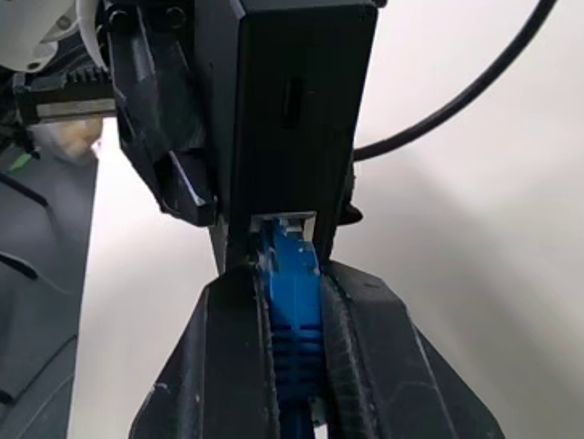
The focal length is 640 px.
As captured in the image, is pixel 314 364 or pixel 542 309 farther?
pixel 542 309

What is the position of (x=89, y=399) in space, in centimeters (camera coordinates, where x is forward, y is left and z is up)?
(29.8, 9.8, -8.8)

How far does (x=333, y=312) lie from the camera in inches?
3.09

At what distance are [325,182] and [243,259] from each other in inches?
0.78

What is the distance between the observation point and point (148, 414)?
0.220ft

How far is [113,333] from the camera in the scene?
32.7cm

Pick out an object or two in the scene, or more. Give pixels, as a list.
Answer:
- blue Ethernet cable [292, 312]

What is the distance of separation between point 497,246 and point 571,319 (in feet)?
0.155

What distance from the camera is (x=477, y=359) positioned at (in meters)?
0.239

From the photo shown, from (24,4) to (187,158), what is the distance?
14.6 cm

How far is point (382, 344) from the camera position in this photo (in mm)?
71

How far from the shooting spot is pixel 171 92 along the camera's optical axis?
0.116 meters

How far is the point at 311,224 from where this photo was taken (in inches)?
4.16

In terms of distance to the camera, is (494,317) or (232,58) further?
(494,317)

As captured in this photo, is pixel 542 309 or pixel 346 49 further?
pixel 542 309

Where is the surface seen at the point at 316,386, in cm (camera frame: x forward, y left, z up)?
(7.9, -0.3, -2.1)

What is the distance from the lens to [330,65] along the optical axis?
8.6 cm
